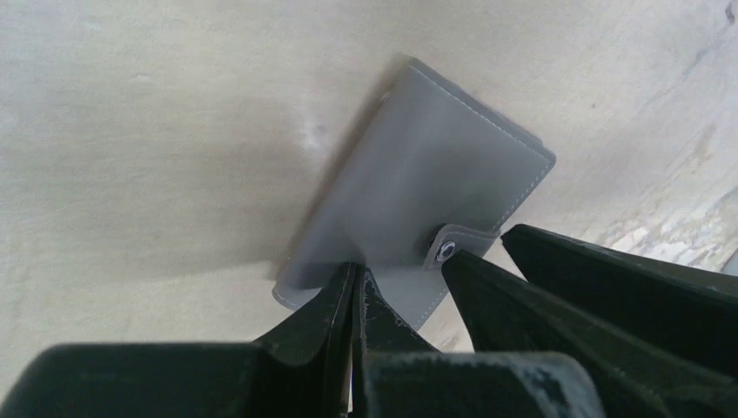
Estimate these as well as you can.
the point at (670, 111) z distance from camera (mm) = 194
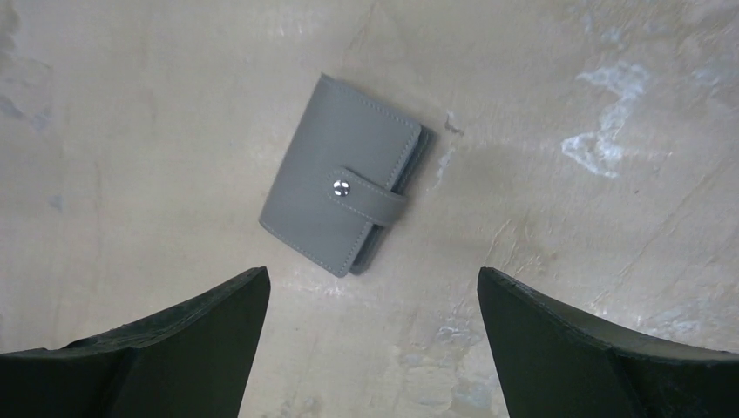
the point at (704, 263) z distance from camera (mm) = 196
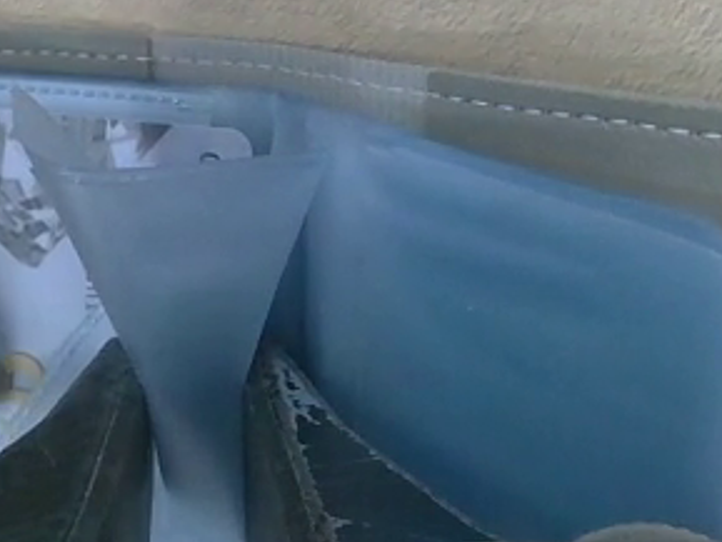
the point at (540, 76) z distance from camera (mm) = 132
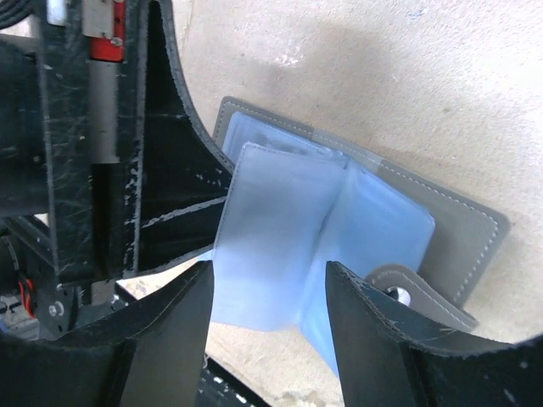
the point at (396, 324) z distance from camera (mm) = 81
